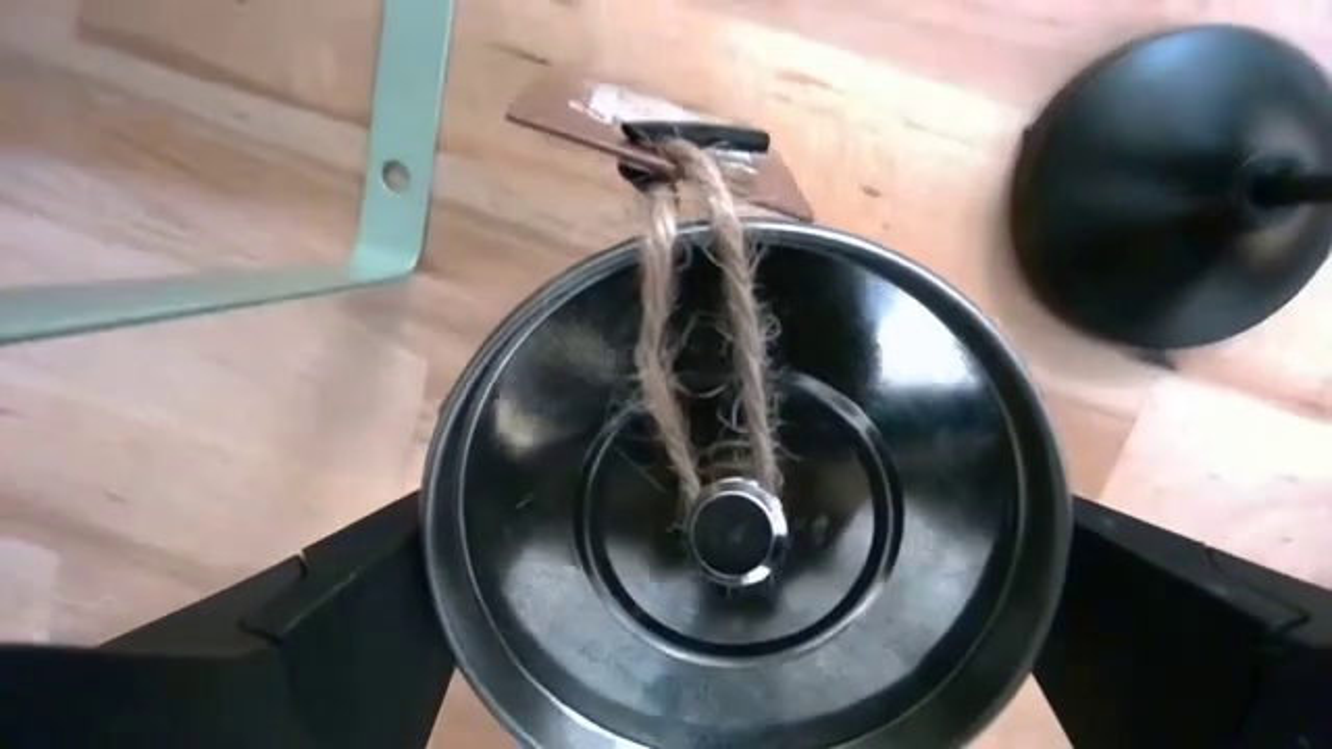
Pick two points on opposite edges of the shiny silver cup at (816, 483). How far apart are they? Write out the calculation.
Actual span ~ 7.2 cm
Edge pixels: (425, 483), (1064, 483)
Span in the image = 1064 - 425 = 639 px
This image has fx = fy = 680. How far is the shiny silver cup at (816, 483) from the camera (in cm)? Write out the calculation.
Depth = focal length * actual span / span in the image = 680 * 7.2 / 639 = 7.7 cm
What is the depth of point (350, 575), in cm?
6.8
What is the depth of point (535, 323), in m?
0.078
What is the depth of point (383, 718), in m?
0.073
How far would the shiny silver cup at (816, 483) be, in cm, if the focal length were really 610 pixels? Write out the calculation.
Depth = focal length * actual span / span in the image = 610 * 7.2 / 639 = 6.9 cm
